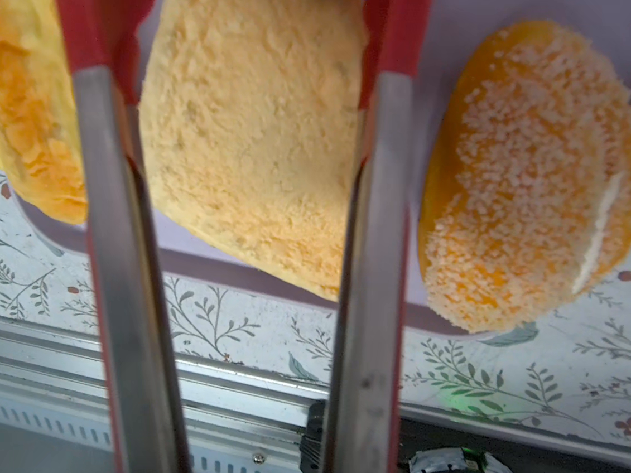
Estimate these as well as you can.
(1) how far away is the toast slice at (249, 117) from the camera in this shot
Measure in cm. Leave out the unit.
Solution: 11.8
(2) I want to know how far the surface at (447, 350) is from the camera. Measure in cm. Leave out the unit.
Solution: 22.7
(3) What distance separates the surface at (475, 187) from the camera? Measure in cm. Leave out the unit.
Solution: 12.8
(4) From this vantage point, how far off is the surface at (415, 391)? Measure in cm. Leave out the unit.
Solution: 24.5
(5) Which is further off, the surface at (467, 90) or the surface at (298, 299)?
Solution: surface at (298, 299)
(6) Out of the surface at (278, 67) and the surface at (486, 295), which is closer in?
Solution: surface at (278, 67)
